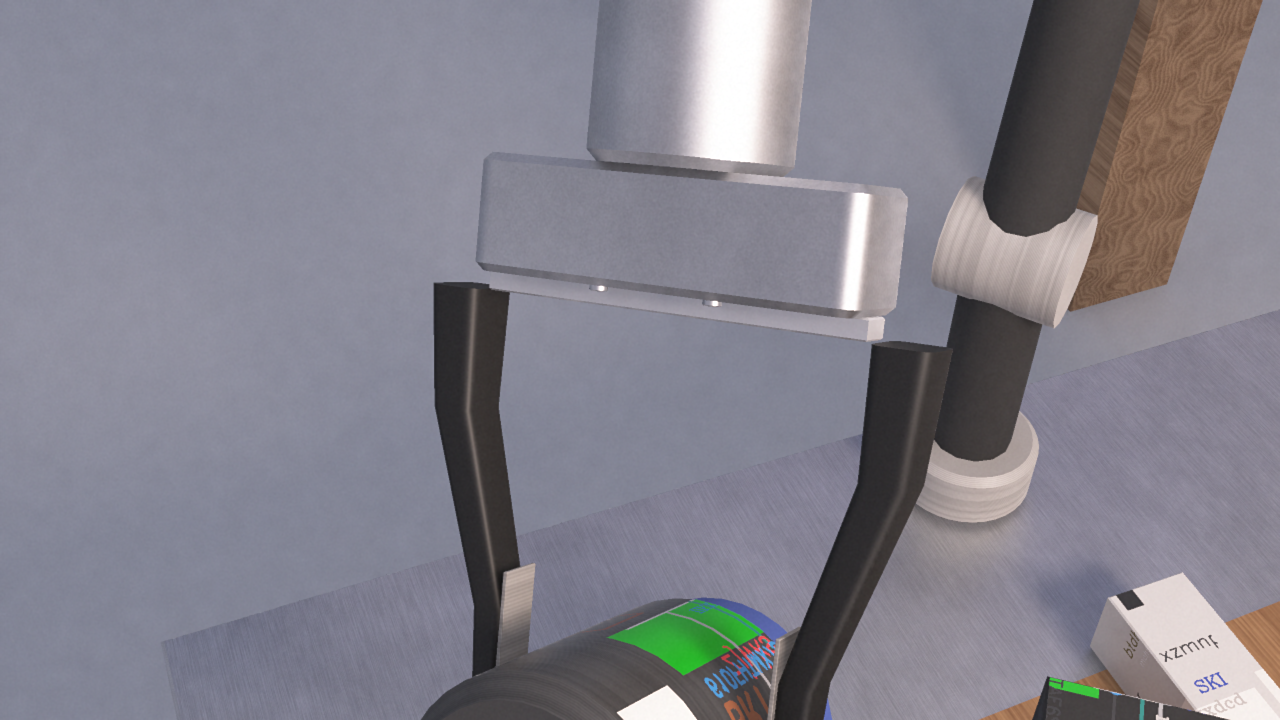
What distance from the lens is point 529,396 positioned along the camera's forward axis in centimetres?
190.8

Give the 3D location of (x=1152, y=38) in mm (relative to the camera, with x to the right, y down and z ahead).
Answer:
(599, -376, 1748)

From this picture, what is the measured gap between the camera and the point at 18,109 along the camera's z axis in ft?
7.733

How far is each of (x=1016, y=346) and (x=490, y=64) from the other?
73.20 inches

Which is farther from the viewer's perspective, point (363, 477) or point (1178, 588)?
point (363, 477)

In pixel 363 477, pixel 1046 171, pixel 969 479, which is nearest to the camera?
pixel 1046 171

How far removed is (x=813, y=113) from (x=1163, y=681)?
178.1cm

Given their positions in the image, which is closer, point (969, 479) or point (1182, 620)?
point (1182, 620)

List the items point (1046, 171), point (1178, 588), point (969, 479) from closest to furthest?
point (1046, 171) < point (1178, 588) < point (969, 479)

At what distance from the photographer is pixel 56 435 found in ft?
6.055

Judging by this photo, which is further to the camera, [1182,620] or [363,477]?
[363,477]

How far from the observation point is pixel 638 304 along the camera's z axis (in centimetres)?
40.5

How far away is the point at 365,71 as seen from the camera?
245.2 centimetres

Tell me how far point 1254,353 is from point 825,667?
61.4 cm

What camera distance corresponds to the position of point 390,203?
2196 mm

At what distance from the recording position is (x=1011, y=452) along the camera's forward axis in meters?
0.790

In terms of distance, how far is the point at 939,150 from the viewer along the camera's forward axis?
231.4 cm

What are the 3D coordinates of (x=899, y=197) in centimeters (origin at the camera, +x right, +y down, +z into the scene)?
(6.6, -4.1, 38.0)

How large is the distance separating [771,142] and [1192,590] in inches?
17.34

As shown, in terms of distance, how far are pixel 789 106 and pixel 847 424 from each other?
1.519 metres

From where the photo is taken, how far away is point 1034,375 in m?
1.950

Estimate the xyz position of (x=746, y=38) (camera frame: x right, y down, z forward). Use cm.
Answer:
(2.6, -8.0, 37.2)

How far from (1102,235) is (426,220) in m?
0.939
